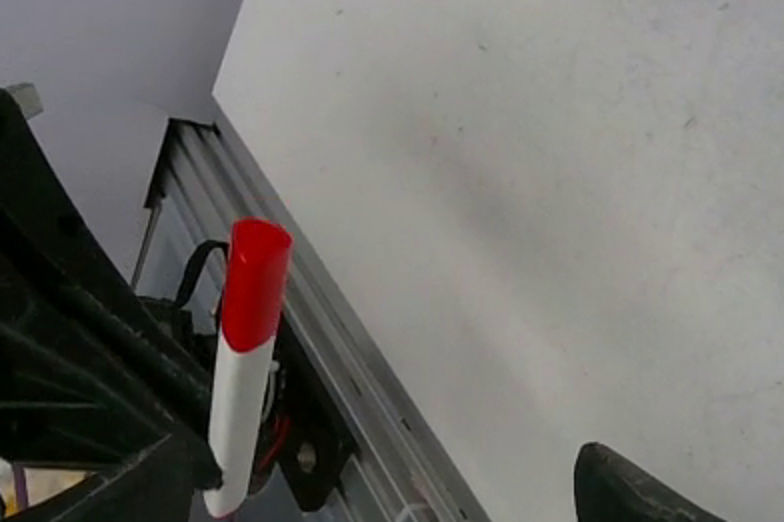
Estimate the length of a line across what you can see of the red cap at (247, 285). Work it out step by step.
Actual size ≈ 1.1 cm
Opposite edges: (226, 282), (282, 290)
Size in the image = √((282 - 226)² + (290 - 282)²) = 57 px
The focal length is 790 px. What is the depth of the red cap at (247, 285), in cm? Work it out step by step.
Distance = focal length · actual size / size in the image = 790 · 1.1 / 57 = 15.2 cm
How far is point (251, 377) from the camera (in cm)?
18.5
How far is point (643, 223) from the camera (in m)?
0.331
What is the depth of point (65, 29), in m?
0.640
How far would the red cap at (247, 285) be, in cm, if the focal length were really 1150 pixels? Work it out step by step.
Distance = focal length · actual size / size in the image = 1150 · 1.1 / 57 = 22.2 cm
